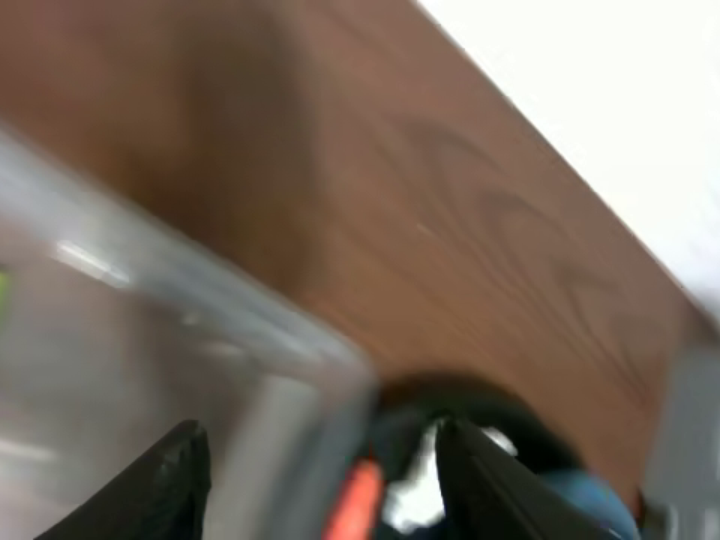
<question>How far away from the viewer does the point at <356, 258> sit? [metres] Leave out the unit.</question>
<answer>0.345</answer>
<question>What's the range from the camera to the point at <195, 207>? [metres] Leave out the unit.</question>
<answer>0.286</answer>
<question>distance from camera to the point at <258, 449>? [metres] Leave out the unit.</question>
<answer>0.290</answer>
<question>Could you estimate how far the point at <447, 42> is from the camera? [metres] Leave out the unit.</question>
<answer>0.421</answer>
